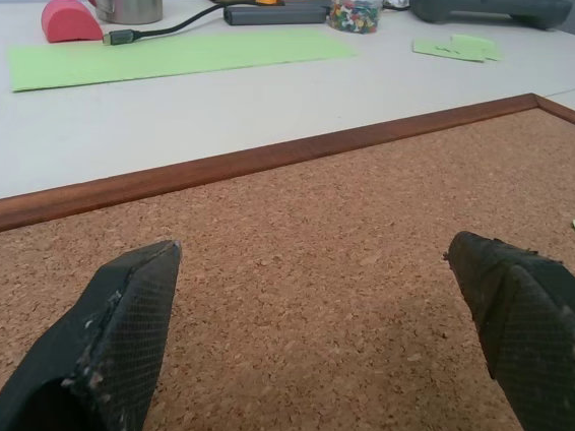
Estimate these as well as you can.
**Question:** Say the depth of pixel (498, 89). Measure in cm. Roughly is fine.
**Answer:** approximately 35 cm

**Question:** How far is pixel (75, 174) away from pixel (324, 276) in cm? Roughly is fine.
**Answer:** approximately 14 cm

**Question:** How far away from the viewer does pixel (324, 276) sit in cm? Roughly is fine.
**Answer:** approximately 14 cm

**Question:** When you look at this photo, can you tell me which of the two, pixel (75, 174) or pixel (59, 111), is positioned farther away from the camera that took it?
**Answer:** pixel (59, 111)

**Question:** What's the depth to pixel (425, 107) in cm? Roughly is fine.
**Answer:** approximately 30 cm

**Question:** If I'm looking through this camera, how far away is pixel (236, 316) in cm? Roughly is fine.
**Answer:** approximately 12 cm

